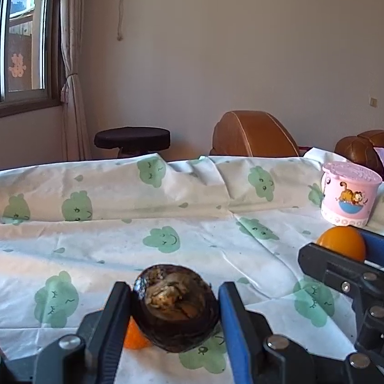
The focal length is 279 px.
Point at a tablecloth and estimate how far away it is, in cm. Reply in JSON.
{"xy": [100, 244], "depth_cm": 32.1}
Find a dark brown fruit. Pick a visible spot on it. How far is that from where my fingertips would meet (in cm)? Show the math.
Where the fingertips would meet: pixel (173, 291), depth ≈ 13.1 cm
Dark brown fruit: pixel (176, 313), depth ≈ 10.5 cm
Forward = object depth − fingertip depth = 10.5 − 13.1 = -2.6 cm
Right of the fingertips ≈ 0.1 cm
Down from the fingertips ≈ 0.2 cm
Total distance = √(forward² + right² + down²) = √((-2.6)² + 0.1² + 0.2²) = 2.6 cm
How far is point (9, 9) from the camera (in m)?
1.20
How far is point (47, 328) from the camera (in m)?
0.20
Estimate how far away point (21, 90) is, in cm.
161.6
